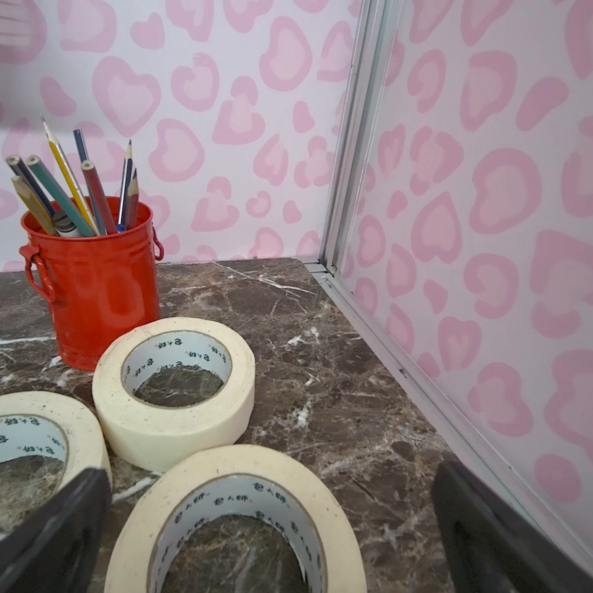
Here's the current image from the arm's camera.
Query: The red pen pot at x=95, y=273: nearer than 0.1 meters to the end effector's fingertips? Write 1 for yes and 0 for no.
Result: 0
